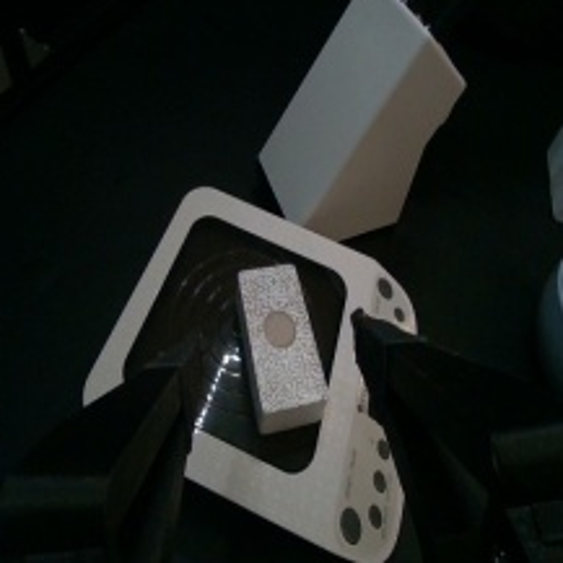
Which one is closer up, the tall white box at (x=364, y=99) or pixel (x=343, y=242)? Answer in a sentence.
Between pixel (x=343, y=242) and the tall white box at (x=364, y=99), the nearer to the camera turns out to be the tall white box at (x=364, y=99).
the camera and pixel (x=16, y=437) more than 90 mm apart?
yes
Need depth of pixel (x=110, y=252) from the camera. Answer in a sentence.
From where the picture was taken, pixel (x=110, y=252) is about 29.8 cm away.
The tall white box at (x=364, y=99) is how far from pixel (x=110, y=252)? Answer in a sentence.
Going straight from pixel (x=110, y=252) to the tall white box at (x=364, y=99) covers 19.8 cm.
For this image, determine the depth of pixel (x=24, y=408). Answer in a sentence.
The distance from the camera to pixel (x=24, y=408) is 23.7 cm.
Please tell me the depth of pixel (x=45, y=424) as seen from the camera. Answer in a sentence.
Pixel (x=45, y=424) lies at roughly 23.4 cm from the camera.
